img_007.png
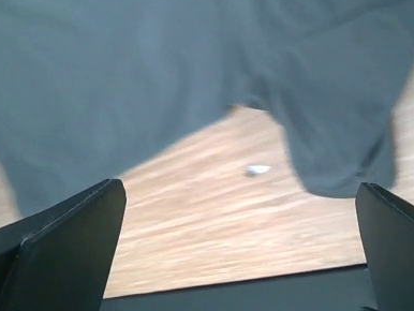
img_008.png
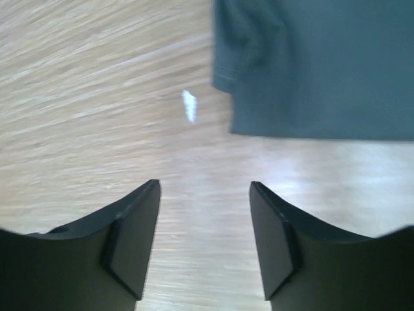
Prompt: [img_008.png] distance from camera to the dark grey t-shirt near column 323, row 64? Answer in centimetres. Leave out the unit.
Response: 18.4

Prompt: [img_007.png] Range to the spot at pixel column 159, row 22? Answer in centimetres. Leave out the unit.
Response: 32.9

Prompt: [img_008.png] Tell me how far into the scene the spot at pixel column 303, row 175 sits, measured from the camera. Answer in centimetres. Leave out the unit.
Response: 21.6

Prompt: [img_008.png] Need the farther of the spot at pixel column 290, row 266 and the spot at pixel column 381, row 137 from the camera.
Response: spot at pixel column 381, row 137

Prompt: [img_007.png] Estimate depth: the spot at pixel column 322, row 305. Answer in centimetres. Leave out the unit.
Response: 34.4

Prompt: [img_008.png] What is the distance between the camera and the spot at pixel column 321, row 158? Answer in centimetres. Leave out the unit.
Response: 20.6

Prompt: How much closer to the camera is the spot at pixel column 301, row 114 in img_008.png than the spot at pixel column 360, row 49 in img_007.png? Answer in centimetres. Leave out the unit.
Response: 5.5

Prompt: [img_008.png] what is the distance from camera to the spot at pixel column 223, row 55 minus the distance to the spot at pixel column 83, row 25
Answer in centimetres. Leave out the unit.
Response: -4.1

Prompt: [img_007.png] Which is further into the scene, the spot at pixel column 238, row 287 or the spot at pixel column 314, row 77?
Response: spot at pixel column 238, row 287

